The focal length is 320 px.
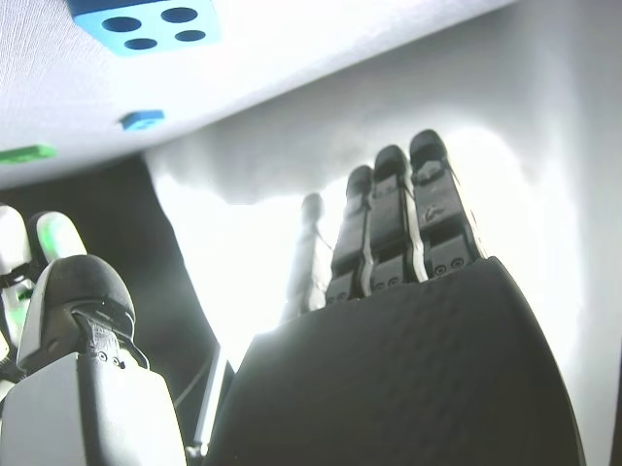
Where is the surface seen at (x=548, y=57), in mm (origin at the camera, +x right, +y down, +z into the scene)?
(141, -125, 206)

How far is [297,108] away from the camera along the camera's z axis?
1.107 ft

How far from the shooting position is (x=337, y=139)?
333 mm

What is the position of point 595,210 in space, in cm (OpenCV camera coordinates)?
(19.5, -2.8, 23.6)

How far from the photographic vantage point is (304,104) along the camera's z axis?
0.331m

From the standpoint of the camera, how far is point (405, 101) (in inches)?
11.02

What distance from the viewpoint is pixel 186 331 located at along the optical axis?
0.672m

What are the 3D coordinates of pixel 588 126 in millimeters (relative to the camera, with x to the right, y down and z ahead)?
(172, -82, 212)

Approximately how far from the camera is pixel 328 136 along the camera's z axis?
0.337 meters

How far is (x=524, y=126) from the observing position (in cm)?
23.8

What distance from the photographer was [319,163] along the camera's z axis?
0.360 metres

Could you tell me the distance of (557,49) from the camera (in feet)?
0.659
